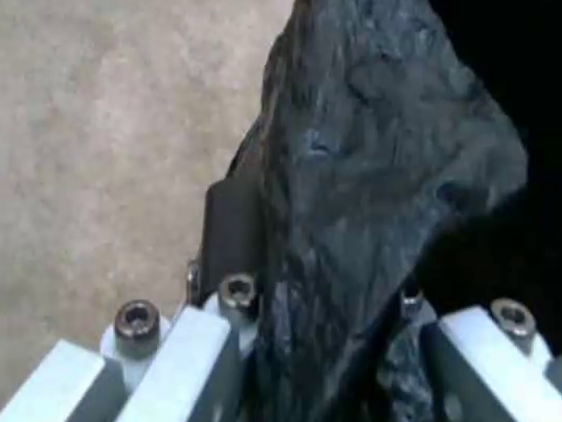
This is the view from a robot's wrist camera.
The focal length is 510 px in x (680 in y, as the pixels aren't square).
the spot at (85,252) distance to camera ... 18 inches.
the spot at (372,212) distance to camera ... 4 inches.
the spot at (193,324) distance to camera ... 4 inches.
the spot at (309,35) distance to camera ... 4 inches.
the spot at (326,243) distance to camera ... 4 inches.
